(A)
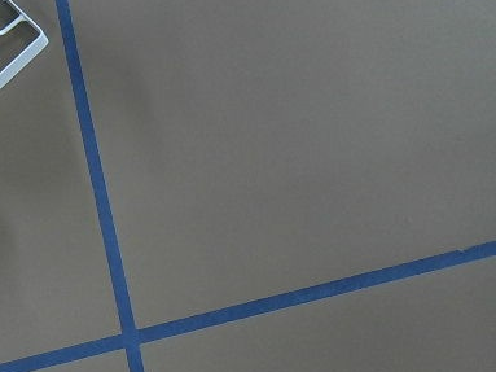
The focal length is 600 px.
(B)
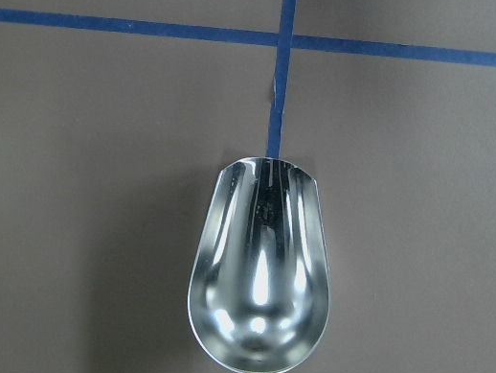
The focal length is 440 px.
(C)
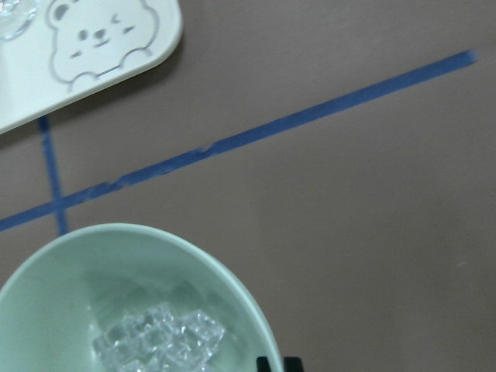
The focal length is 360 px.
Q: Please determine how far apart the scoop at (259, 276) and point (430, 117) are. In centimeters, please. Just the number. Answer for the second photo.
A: 17.3
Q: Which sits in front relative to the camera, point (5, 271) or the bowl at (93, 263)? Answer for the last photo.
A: bowl at (93, 263)
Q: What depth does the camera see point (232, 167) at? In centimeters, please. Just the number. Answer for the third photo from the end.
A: 43.9
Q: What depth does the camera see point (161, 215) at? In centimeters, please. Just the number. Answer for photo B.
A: 34.1
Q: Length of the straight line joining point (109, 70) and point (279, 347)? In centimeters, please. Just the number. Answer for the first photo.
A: 24.2
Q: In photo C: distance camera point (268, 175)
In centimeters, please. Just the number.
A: 26.0
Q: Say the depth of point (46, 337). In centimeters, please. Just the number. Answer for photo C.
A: 18.9
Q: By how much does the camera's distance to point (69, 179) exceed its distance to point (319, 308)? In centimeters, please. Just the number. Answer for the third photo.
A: 5.5
